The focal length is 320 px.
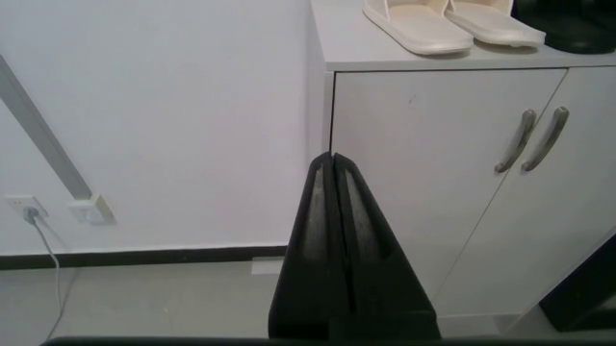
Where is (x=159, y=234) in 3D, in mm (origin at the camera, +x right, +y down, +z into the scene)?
(-376, 150, 797)

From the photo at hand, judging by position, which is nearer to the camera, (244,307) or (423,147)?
(423,147)

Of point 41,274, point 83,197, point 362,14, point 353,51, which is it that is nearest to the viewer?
point 353,51

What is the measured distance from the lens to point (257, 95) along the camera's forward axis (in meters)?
0.567

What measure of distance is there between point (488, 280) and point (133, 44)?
2.462ft

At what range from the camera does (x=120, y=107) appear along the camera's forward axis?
565 mm

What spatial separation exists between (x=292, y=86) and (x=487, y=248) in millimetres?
431

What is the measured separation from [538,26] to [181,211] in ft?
2.401

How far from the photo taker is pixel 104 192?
69.2cm

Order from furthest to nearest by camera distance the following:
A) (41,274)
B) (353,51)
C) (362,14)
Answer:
(41,274)
(362,14)
(353,51)

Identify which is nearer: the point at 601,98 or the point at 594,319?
the point at 601,98

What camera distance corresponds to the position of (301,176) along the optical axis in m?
0.690

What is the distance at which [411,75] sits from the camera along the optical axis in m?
0.292

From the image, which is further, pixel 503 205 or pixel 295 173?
pixel 295 173

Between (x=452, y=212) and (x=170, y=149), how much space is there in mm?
532

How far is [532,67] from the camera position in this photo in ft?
0.983

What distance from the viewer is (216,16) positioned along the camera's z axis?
485 millimetres

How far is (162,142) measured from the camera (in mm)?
619

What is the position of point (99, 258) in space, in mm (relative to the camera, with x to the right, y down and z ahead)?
(-553, 219, 827)

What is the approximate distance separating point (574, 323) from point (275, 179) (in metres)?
0.780

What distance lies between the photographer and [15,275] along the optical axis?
0.833 meters

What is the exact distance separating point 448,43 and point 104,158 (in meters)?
0.654

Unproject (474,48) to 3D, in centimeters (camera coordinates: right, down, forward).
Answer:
(16.6, -12.5, 29.7)
